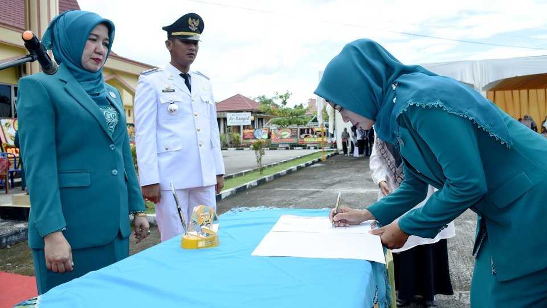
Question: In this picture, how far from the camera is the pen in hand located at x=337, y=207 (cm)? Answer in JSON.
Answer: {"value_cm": 192.1}

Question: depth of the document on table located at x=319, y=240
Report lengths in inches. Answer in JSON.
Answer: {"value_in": 67.3}

